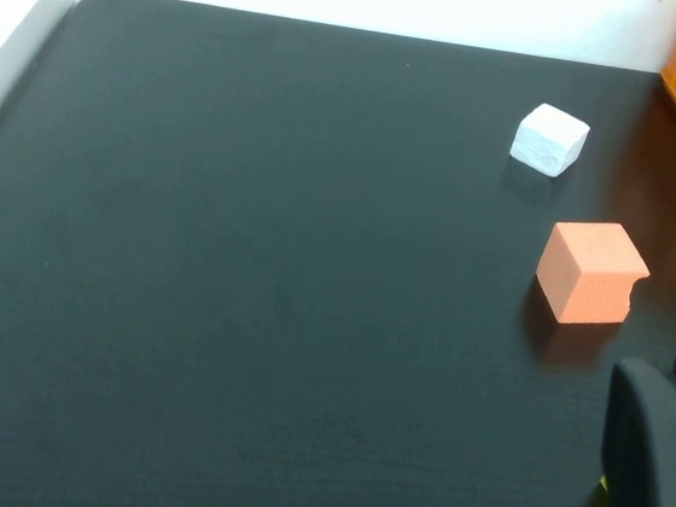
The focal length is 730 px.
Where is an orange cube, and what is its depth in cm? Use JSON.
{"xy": [592, 264], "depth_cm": 35.0}
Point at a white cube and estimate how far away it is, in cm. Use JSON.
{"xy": [551, 138], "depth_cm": 46.0}
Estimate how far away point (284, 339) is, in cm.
33.3
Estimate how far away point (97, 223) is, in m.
0.374
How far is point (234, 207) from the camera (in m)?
0.400
